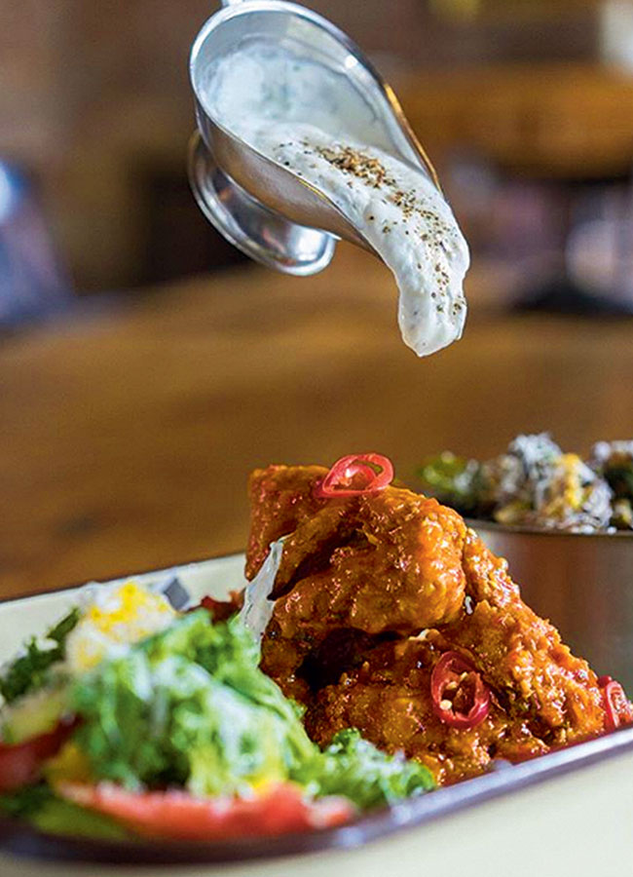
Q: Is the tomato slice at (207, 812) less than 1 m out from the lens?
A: Yes
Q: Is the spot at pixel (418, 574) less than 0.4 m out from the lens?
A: No
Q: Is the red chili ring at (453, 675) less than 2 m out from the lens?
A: Yes
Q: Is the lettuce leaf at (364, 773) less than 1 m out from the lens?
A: Yes
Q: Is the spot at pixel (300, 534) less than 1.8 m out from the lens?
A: Yes
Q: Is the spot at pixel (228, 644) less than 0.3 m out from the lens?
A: No
